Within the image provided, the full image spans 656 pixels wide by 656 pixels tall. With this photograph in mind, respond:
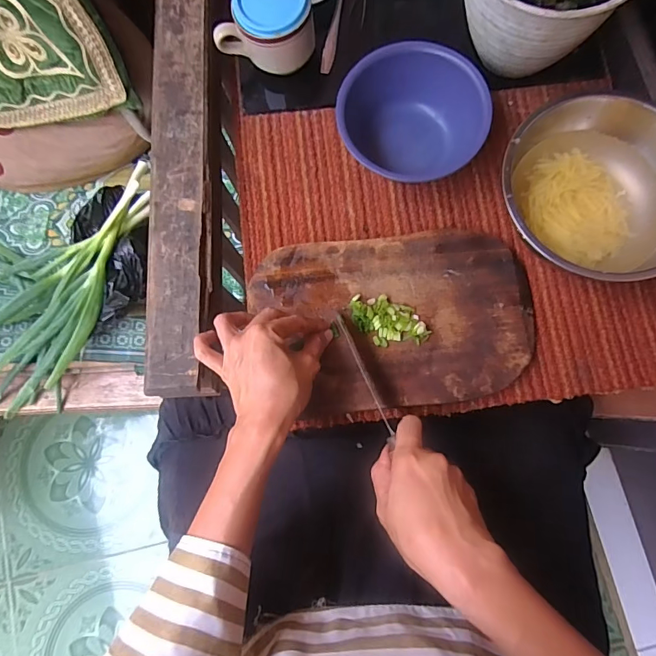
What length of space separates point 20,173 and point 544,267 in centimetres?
79.1

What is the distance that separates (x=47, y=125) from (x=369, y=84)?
508 millimetres

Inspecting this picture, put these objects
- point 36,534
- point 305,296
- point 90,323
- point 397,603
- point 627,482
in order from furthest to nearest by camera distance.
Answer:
point 36,534 > point 627,482 > point 90,323 > point 305,296 > point 397,603

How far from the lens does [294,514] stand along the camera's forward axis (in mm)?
431

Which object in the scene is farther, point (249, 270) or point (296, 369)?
point (249, 270)

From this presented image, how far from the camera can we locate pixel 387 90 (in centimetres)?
46.1

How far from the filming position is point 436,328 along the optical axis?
435 millimetres

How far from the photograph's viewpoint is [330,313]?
17.88 inches

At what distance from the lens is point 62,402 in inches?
28.05

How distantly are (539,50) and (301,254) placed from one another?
310mm

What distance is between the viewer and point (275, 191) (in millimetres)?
507

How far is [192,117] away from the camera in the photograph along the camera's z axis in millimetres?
487

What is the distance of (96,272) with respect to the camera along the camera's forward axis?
25.68 inches

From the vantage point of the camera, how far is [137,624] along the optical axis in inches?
11.46

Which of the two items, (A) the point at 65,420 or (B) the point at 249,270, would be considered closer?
(B) the point at 249,270

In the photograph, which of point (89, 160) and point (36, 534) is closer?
point (89, 160)

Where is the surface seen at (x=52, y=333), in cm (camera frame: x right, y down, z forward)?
(-40.4, 1.0, 66.6)

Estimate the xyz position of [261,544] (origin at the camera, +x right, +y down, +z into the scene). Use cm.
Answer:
(-6.2, 20.4, 40.5)

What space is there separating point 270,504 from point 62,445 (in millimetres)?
757

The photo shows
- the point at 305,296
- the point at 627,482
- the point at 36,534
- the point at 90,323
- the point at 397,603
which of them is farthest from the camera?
the point at 36,534

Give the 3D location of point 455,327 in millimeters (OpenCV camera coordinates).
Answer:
(131, 0, 434)

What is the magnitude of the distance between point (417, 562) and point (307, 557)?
0.454 feet

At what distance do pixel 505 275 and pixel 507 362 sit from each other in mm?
92
